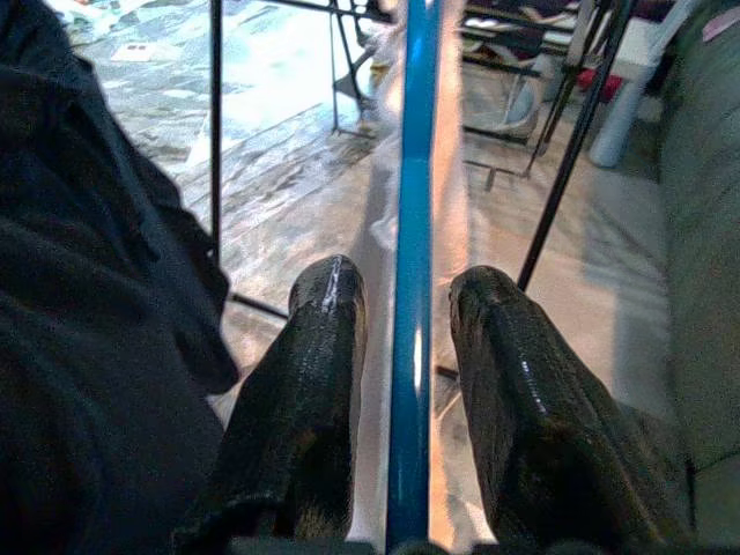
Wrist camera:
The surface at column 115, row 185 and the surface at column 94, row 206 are 1.6 centimeters apart.
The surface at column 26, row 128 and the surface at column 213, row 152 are 67.1 centimeters apart.
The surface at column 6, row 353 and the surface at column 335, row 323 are 14.1 centimeters apart.
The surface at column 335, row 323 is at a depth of 7.6 centimeters.
